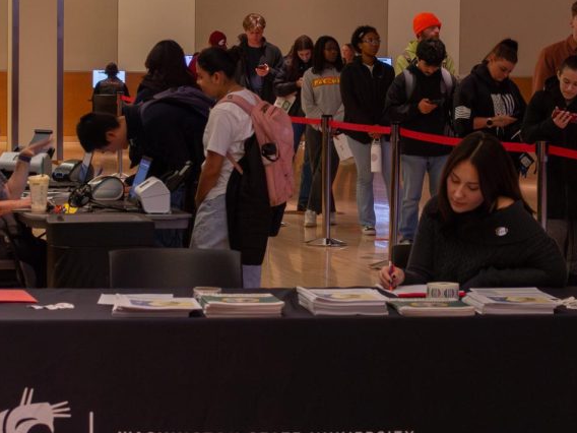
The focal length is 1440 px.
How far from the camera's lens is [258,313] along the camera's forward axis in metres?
3.74

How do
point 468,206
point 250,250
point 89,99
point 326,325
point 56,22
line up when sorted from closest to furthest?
point 326,325
point 468,206
point 250,250
point 56,22
point 89,99

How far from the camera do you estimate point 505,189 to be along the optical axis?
14.8 ft

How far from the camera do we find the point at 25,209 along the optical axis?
6.20m

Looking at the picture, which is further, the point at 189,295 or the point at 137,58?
the point at 137,58

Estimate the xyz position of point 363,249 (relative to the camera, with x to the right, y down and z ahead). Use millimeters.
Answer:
(521, 230, 10061)

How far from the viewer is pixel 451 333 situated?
376 cm

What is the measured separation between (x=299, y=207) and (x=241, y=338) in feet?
27.0

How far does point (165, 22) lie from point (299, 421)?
52.4ft

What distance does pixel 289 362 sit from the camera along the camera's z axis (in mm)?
3733

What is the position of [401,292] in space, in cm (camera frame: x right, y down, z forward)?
(33, 22, 414)

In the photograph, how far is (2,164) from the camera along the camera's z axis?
24.6 feet

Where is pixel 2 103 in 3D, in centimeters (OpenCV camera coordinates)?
(-373, -148, 1899)

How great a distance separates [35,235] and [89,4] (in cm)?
1212

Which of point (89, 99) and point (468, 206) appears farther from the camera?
point (89, 99)

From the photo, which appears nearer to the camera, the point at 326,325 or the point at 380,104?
the point at 326,325

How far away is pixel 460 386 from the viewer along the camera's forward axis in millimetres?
3785

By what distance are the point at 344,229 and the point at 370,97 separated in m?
1.09

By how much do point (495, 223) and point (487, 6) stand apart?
16.5 metres

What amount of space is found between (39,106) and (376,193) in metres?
3.36

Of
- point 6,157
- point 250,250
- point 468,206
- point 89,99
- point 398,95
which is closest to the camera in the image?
point 468,206

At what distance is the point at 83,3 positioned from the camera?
19116 millimetres

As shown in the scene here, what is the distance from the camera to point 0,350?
12.0ft
